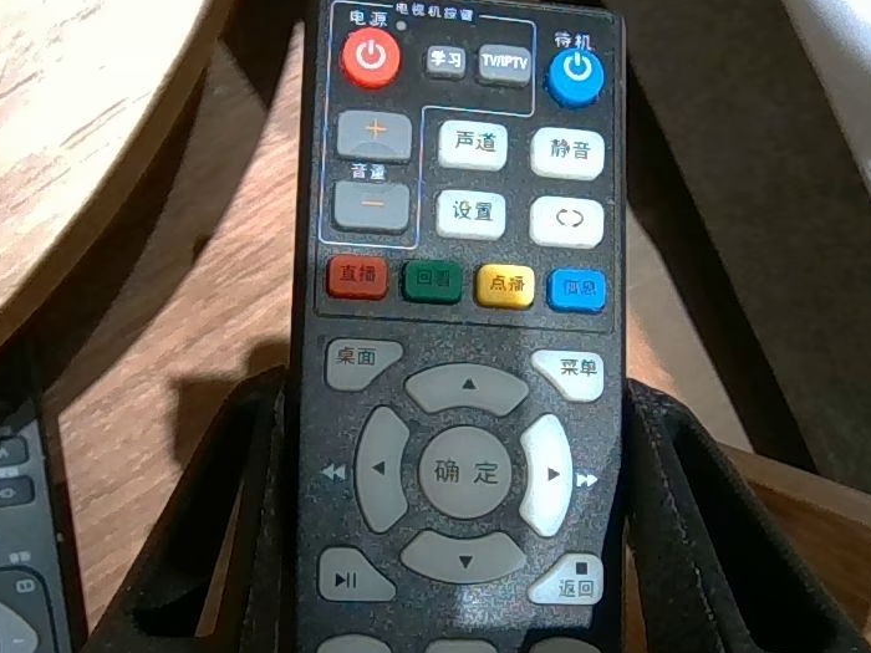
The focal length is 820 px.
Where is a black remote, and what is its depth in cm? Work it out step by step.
Position in the image: (464, 218)
Opposite edges: (292, 420), (620, 421)
Size in the image = √((620 − 292)² + (421 − 420)²) = 328 px
Real size ≈ 3.7 cm
Distance = focal length × real size / size in the image = 820 × 3.7 / 328 = 9.2 cm
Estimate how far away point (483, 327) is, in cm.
9.1
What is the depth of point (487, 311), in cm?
9.1
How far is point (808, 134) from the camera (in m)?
0.420
